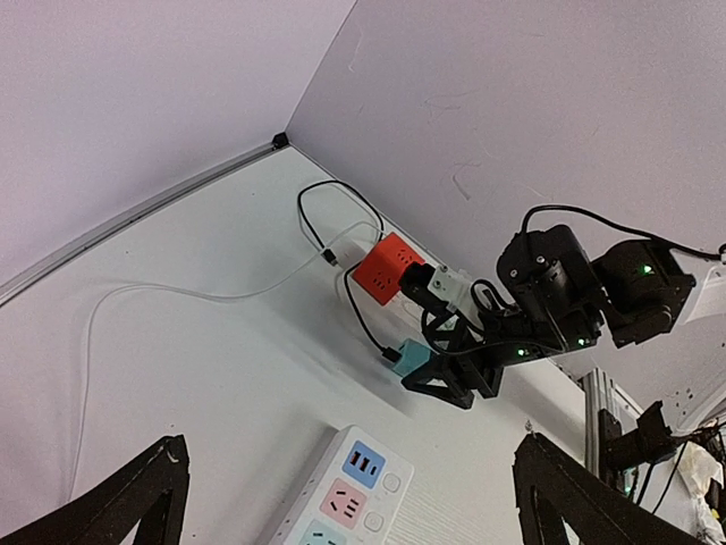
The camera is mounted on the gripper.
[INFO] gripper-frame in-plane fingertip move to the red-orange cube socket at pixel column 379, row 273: right 1.3 in, down 4.8 in
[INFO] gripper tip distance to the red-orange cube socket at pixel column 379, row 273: 15.1 in
